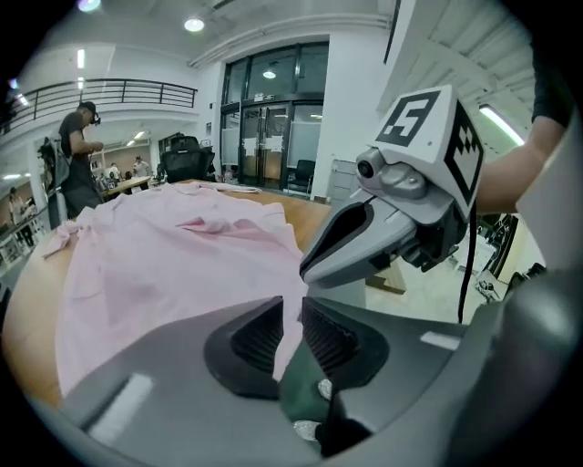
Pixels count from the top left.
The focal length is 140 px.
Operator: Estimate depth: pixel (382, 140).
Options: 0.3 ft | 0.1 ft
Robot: 0.3 ft
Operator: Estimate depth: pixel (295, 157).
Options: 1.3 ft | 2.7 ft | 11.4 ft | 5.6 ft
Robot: 11.4 ft
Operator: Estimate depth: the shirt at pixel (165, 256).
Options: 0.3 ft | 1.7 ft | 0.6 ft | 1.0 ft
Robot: 0.6 ft
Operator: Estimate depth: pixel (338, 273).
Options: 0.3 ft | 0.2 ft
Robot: 0.3 ft
